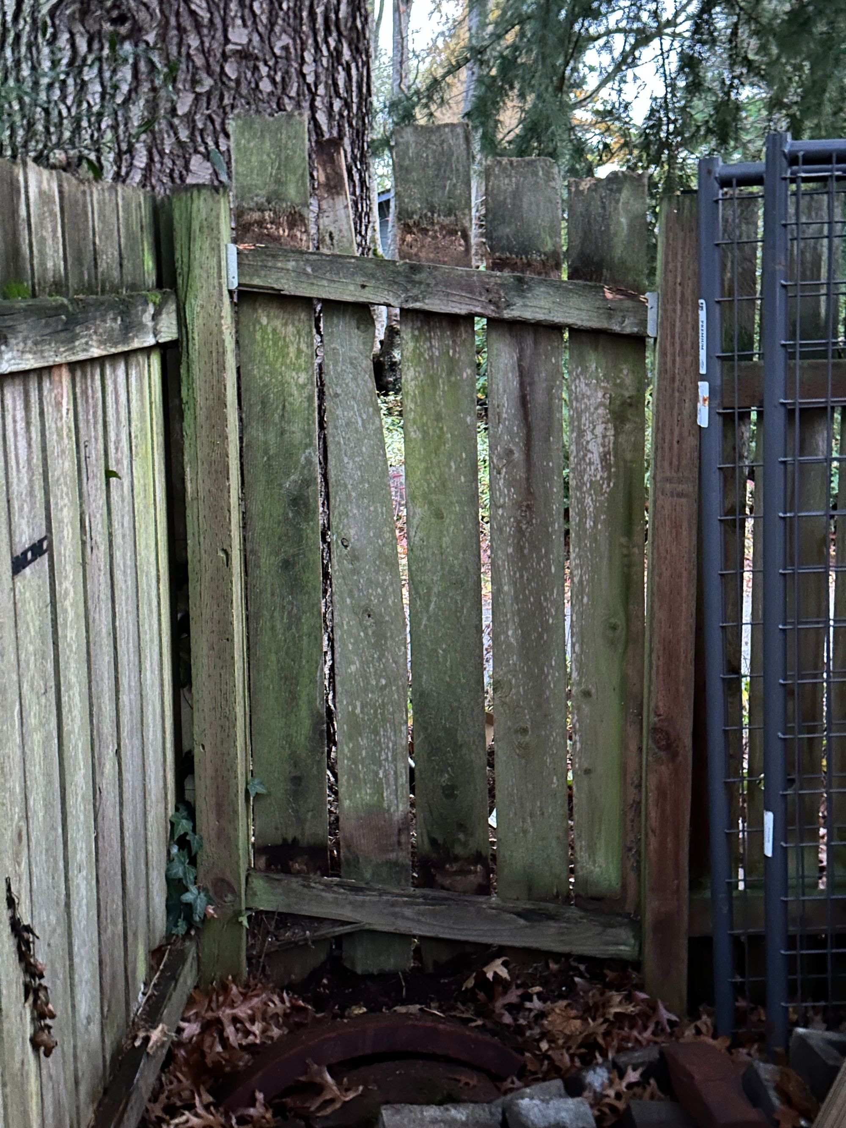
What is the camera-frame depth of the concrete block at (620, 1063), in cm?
252.1
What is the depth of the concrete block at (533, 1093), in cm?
240.6
